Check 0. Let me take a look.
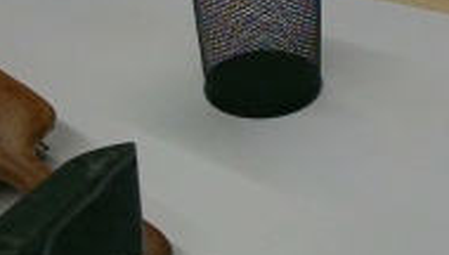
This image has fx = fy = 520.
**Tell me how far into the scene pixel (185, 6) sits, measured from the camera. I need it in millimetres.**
495 mm

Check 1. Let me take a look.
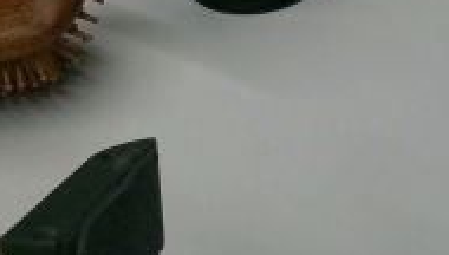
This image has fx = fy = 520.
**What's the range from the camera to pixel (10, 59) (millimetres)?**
231 mm

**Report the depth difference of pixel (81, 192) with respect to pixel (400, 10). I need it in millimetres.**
-197 mm

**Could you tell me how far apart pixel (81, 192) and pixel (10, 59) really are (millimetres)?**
172 mm

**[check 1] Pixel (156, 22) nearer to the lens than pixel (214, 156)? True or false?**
false

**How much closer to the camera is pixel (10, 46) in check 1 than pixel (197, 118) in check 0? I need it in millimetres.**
121 mm

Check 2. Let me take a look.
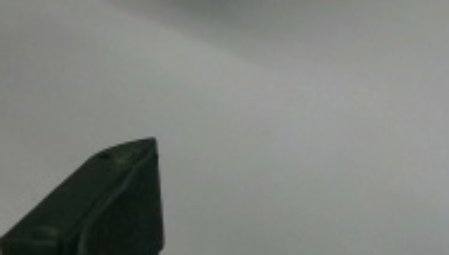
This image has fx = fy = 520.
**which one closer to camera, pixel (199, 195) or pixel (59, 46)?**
pixel (199, 195)

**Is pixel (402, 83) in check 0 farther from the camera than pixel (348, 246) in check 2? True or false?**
true

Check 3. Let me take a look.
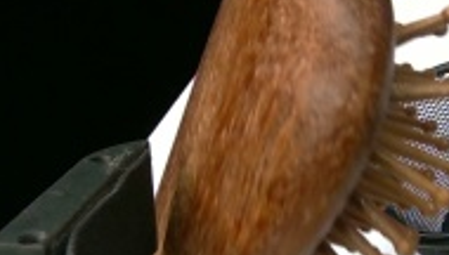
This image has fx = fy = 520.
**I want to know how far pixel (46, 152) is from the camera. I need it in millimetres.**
1305 mm

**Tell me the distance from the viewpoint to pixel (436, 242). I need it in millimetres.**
178 mm

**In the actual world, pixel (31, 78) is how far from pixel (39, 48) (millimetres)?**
72 mm

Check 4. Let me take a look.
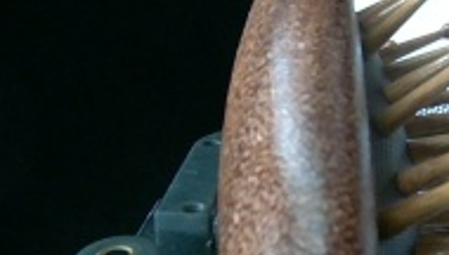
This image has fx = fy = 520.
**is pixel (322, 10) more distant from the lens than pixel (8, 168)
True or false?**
false

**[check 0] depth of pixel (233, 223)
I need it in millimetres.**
265 mm

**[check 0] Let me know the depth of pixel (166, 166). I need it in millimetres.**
307 mm

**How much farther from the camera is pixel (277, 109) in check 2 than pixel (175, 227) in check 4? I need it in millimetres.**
141 mm

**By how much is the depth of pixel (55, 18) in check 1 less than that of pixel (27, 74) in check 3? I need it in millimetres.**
1020 mm

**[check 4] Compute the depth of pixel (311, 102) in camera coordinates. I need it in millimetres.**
63 mm

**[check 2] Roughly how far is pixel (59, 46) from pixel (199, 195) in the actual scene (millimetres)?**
124 mm

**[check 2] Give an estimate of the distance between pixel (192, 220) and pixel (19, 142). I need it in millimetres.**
87 mm

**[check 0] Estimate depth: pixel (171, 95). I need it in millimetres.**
370 mm

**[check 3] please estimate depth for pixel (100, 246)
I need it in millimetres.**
74 mm

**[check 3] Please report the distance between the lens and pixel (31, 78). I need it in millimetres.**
1253 mm

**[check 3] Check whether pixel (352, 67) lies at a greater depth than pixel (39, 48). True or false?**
false

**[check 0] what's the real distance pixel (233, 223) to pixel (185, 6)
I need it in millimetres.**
285 mm

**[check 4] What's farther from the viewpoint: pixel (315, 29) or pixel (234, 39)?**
pixel (234, 39)

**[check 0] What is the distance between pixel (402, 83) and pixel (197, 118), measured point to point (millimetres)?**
145 mm

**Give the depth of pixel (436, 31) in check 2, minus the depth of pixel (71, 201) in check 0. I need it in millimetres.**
160 mm

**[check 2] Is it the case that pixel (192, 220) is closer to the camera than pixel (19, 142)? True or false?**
true

